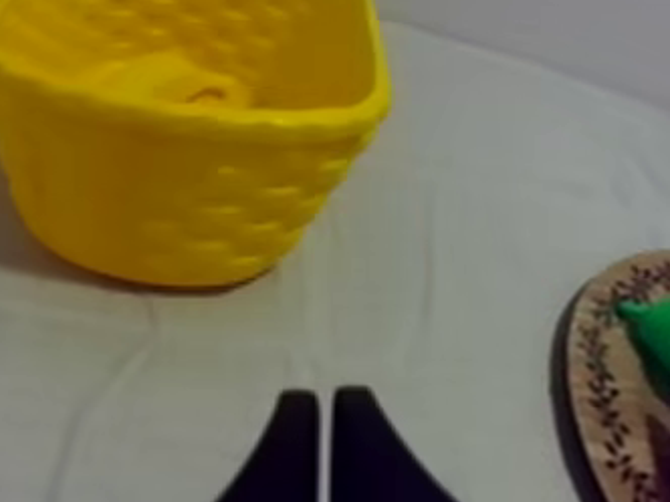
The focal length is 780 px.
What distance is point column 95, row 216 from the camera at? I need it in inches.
13.4 inches

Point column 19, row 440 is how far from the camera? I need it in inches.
11.7 inches

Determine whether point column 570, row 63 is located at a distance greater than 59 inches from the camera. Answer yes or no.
no

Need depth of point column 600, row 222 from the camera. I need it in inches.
22.1 inches

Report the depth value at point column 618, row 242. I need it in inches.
21.5 inches

